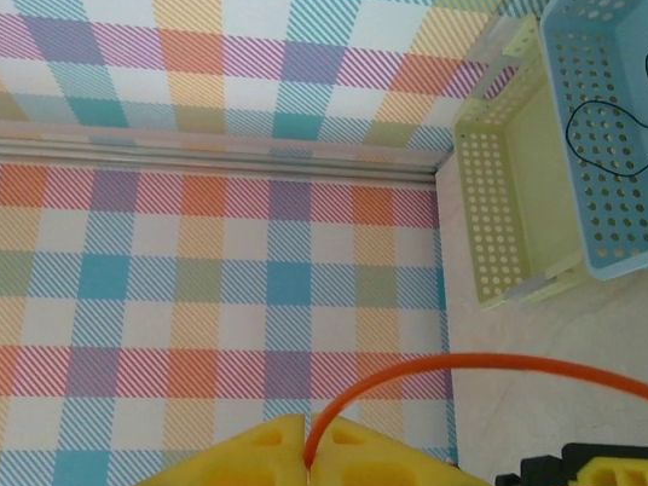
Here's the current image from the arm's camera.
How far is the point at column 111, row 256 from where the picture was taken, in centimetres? 88.0
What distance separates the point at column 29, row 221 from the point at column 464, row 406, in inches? 33.9
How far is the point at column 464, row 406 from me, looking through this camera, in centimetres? 80.8
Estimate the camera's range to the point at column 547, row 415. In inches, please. 23.6
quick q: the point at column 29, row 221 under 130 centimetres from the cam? yes
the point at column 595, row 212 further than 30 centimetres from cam yes
